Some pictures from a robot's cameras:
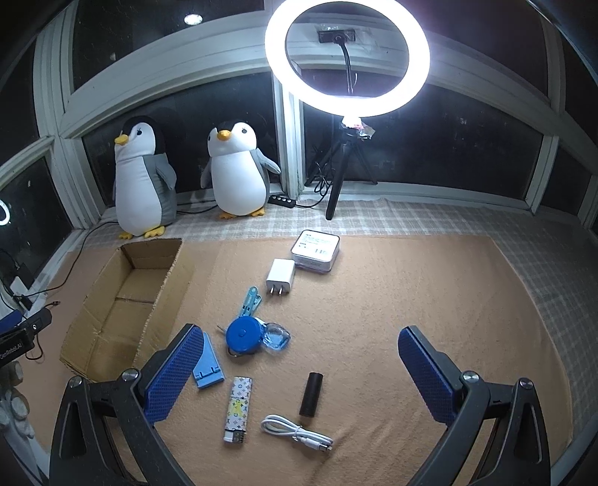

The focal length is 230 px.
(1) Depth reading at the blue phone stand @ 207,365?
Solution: about 25.1 centimeters
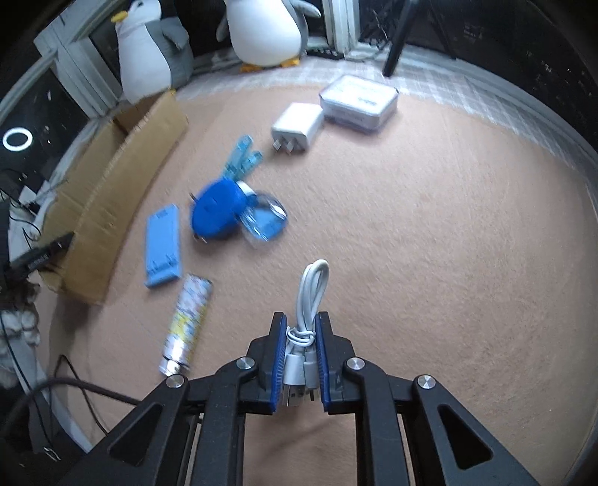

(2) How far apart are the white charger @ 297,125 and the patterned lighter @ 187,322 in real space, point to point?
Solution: about 18.4 centimeters
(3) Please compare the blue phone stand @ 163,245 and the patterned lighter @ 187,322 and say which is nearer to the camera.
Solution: the patterned lighter
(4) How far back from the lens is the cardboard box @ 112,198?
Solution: about 16.4 centimeters
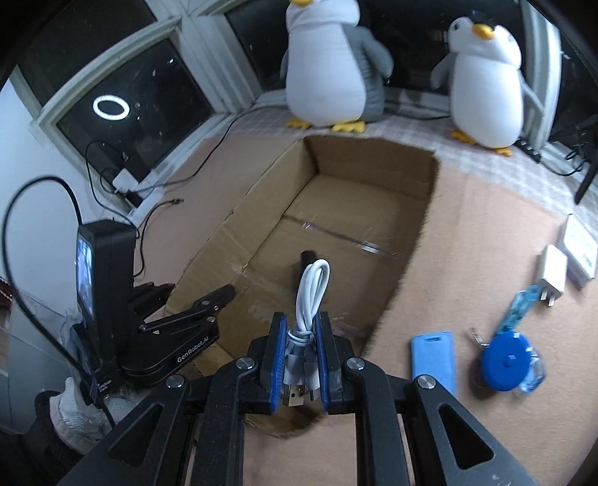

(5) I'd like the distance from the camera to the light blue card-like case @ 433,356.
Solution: about 15.1 centimeters
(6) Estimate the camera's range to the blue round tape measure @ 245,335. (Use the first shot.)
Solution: about 26.5 centimeters
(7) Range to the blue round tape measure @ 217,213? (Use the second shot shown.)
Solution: about 16.0 centimeters
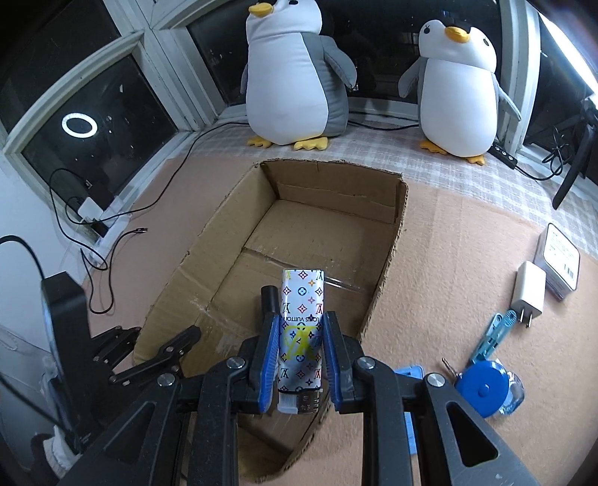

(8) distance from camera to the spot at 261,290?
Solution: about 21.3 centimeters
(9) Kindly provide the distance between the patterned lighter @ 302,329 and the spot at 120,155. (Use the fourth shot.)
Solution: about 61.3 centimeters
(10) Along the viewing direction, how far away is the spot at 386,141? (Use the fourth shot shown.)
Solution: about 30.9 centimeters
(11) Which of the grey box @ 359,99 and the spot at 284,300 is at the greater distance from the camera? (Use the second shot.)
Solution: the grey box @ 359,99
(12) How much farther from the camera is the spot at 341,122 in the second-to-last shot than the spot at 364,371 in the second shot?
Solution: 26.1 centimeters
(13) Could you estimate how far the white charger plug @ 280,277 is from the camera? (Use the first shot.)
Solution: about 33.3 centimeters
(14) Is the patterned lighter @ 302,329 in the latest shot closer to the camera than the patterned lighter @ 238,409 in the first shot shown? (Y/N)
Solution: Y
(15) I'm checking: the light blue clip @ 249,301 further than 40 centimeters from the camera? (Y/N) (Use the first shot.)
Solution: N
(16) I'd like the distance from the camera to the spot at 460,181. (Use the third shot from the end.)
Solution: about 16.4 centimeters
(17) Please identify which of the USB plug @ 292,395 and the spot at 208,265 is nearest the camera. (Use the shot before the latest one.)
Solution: the USB plug @ 292,395
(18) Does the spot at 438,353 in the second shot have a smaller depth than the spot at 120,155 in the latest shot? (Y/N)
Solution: Y
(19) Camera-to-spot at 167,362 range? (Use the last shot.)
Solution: about 15.8 centimeters
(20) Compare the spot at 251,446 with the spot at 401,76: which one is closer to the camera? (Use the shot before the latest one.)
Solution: the spot at 251,446
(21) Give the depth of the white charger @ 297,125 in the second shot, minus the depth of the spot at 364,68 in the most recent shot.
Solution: -12.0 centimeters
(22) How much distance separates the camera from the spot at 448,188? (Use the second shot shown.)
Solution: about 16.4 centimeters
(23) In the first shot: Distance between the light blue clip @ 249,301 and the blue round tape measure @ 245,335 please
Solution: about 5.3 centimeters
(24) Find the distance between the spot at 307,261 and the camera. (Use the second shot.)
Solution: about 16.1 centimeters
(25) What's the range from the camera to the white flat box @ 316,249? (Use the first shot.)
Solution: about 37.1 centimeters
